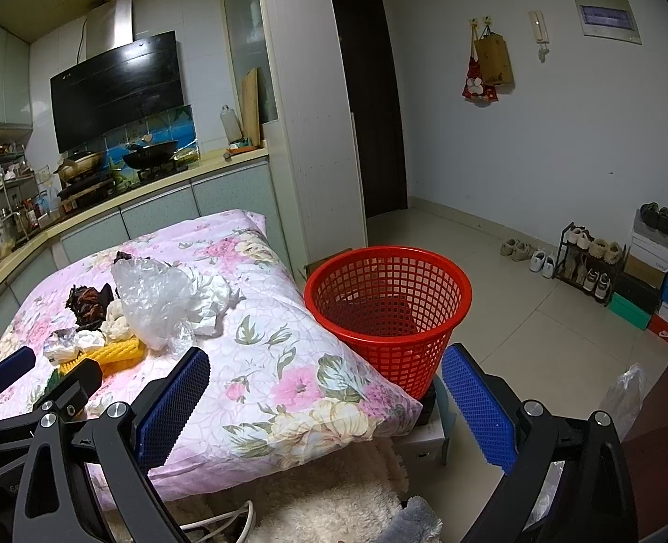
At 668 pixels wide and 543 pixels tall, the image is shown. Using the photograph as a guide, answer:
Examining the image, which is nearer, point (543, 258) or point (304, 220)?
point (304, 220)

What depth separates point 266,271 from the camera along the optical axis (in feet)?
1.258

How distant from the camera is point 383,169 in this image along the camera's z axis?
2.330 meters

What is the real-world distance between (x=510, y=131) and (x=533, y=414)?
6.498 ft

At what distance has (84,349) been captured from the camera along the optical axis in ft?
0.696

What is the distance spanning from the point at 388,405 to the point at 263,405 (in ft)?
0.322

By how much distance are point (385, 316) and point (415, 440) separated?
22.7cm

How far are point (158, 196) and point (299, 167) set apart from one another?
0.651m

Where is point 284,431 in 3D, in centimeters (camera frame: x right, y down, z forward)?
(-3.4, 11.2, 17.8)

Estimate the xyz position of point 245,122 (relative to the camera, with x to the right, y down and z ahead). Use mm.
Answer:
(-464, -786, 1332)

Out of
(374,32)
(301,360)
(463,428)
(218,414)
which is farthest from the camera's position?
(374,32)

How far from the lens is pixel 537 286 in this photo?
128.2cm

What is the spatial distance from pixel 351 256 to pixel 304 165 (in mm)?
799

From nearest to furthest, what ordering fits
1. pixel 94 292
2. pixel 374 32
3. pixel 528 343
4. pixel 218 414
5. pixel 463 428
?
pixel 218 414 < pixel 94 292 < pixel 463 428 < pixel 528 343 < pixel 374 32

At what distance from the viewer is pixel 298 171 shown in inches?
43.34

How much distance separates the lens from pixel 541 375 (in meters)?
0.840

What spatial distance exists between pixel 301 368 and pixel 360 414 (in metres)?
0.064

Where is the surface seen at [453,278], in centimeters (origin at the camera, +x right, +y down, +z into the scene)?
(15.9, 0.9, 36.1)

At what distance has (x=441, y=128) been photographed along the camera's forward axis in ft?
6.289

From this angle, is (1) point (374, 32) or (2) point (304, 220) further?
(1) point (374, 32)

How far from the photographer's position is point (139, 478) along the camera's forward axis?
3.9cm

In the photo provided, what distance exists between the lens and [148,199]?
106.6cm

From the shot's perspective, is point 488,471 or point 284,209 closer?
point 488,471
